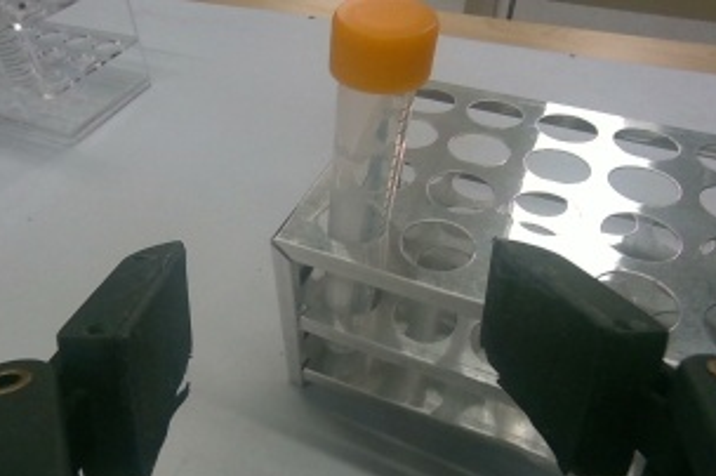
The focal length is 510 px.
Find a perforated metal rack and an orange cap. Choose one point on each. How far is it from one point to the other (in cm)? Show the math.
Perforated metal rack: pixel (663, 203), depth ≈ 13.9 cm
Orange cap: pixel (382, 43), depth ≈ 9.3 cm
Offset in the image plane ≈ 8.7 cm
Depth offset = 13.9 − 9.3 = 4.6 cm
Total distance = √(offset in the image plane² + depth offset²) = √(8.7² + 4.6²) = 9.8 cm
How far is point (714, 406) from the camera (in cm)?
6.0
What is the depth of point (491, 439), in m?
0.158
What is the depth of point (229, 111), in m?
0.326
